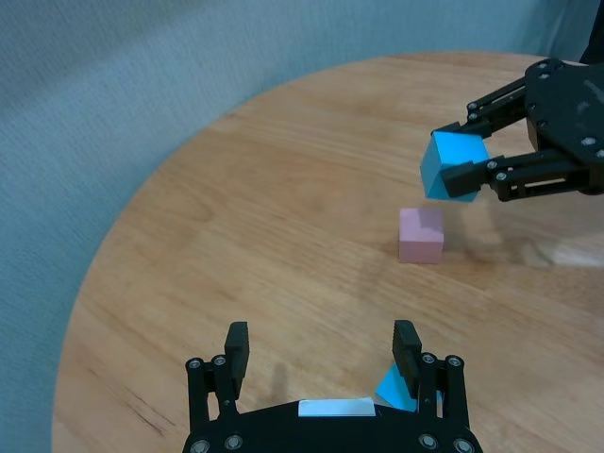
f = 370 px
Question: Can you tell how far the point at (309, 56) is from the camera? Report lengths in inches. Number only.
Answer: 19.8

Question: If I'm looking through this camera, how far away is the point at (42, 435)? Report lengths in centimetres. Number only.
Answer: 49.3

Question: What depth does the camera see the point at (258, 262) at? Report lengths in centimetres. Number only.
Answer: 31.3

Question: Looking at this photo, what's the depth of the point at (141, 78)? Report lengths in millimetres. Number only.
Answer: 370

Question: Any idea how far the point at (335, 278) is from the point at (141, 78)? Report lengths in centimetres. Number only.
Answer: 27.9

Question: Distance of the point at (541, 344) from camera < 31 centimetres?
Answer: Yes.

